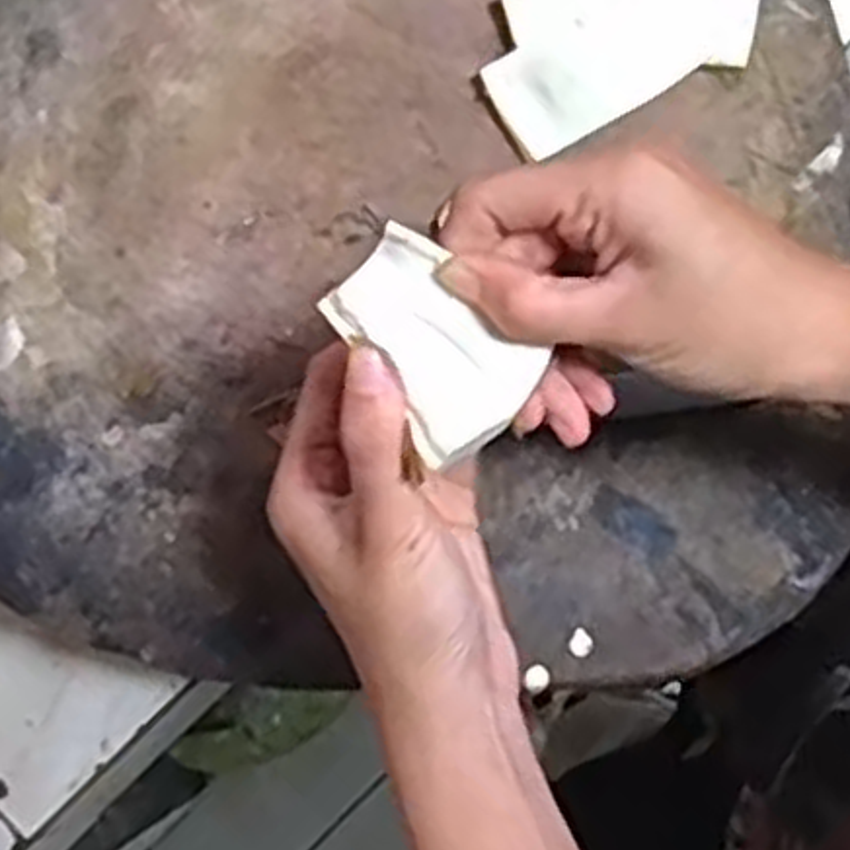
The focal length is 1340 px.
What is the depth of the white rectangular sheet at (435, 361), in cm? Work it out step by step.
Endpoints: (348, 276), (507, 428)
Actual size ≈ 5.7 cm
Apparent size = √((507 - 348)² + (428 - 276)²) = 220 px
Depth = focal length · actual size / apparent size = 1340 · 5.7 / 220 = 34.7 cm
